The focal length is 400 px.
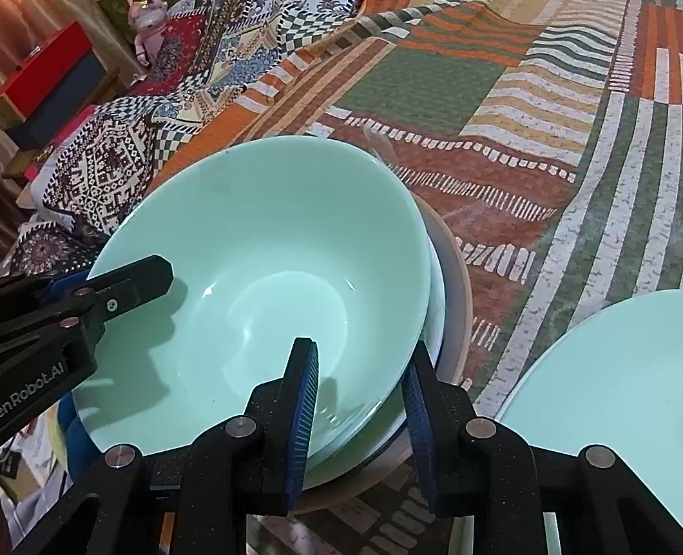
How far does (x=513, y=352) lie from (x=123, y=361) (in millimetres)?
167

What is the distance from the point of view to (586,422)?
0.397 ft

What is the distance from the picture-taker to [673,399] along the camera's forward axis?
4.47 inches

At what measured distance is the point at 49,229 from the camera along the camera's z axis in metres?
0.499

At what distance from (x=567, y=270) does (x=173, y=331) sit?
0.184 meters

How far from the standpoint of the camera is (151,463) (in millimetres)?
72

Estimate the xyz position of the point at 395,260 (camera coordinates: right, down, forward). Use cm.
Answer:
(1.8, -0.6, 13.4)

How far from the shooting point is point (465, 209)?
208mm

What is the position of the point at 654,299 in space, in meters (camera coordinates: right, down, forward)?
(0.130, 0.011, 0.128)

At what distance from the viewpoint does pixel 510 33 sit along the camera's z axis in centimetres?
30.0

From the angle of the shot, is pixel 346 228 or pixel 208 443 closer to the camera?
pixel 208 443

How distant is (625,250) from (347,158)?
0.137 m

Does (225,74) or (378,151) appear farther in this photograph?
(225,74)

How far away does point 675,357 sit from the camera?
4.70 inches

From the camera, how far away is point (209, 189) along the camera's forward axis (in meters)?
0.171

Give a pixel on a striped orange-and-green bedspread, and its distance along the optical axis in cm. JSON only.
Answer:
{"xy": [624, 152], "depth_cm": 18.6}

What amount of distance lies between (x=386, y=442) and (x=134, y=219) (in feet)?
0.465
